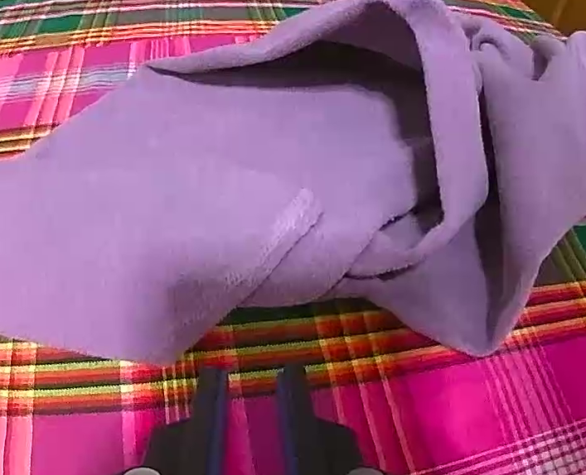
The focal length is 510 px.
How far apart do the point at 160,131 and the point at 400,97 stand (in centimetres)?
12.9

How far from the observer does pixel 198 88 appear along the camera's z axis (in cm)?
28.5

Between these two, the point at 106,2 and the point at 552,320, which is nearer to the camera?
the point at 552,320

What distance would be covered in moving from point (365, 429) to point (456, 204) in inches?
3.39

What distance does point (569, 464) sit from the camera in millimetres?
166

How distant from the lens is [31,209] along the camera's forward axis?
0.166 m

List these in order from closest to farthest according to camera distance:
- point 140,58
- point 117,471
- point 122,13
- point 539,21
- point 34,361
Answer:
point 117,471, point 34,361, point 140,58, point 122,13, point 539,21

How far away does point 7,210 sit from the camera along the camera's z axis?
0.538 ft

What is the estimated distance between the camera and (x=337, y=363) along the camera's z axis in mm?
189

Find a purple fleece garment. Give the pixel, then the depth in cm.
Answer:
(176, 205), 17.5 cm

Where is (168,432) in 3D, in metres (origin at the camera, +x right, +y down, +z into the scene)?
(-0.024, 0.039, 0.093)

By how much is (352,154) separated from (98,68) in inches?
7.65

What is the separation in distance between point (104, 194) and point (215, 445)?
0.379ft

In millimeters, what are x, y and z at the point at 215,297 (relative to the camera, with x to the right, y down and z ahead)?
(-25, 19, 162)

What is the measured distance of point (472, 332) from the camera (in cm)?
18.8

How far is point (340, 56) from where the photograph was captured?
11.08 inches

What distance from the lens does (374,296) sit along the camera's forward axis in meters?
0.187

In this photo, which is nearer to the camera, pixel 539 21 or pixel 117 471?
pixel 117 471
